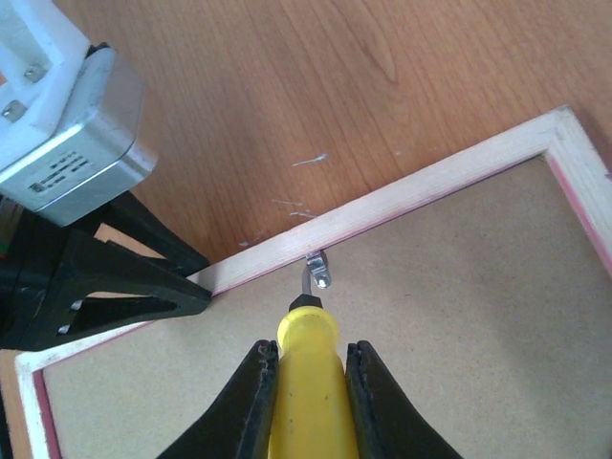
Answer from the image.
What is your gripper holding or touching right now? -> The black fingers at the bottom are around the yellow handle of a screwdriver.
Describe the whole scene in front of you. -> A frame with pale edges and a brown backing board lies face down on a wood-grain surface. A yellow-handled screwdriver points at a small metal piece at the frame's edge. On the left, another gripper with black fingers and a silver and white body reaches to the same edge of the frame.
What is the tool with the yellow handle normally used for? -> Turning screws
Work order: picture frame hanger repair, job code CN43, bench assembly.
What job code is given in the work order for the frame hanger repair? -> CN43
What distance is the backing board at (430, 335) from the camera at? No need to be exact. -> 17 centimeters.
